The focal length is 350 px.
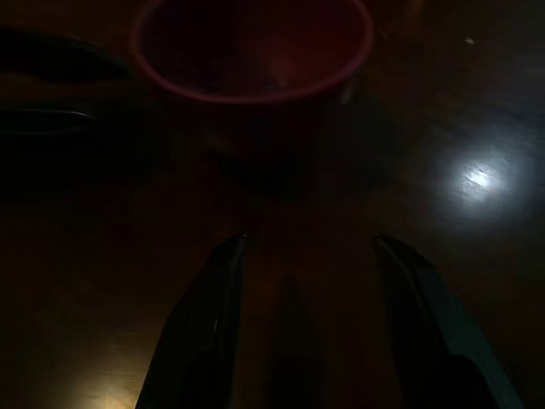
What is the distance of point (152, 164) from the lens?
0.177 m

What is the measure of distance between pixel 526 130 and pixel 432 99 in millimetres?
51

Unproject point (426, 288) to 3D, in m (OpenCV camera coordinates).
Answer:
(0.035, 0.019, 0.078)

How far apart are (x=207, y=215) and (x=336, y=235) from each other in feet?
0.195

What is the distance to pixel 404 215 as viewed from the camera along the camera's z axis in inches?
6.20

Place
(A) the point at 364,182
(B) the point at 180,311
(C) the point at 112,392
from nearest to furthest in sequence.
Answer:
(B) the point at 180,311 → (C) the point at 112,392 → (A) the point at 364,182

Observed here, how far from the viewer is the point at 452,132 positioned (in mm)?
186

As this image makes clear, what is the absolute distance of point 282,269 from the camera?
0.463ft

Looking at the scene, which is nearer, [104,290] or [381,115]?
[104,290]

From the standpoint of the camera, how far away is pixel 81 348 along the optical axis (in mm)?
130

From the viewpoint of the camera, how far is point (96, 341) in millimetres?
131

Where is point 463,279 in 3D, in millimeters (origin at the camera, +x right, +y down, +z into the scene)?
(77, 31, 138)

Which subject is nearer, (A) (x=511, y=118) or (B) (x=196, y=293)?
(B) (x=196, y=293)

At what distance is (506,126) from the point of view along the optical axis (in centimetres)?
18.6

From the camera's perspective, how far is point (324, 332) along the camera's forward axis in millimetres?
123

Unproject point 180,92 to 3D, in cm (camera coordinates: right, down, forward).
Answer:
(-3.2, -3.8, 12.0)

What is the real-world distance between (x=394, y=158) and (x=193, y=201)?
0.103m

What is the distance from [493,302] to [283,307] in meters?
0.081

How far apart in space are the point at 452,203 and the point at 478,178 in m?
0.022

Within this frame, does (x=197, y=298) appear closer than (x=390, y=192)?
Yes

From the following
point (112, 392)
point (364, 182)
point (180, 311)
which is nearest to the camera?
point (180, 311)

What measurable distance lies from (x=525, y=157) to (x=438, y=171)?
0.150 feet

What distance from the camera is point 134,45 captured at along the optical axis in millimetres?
136
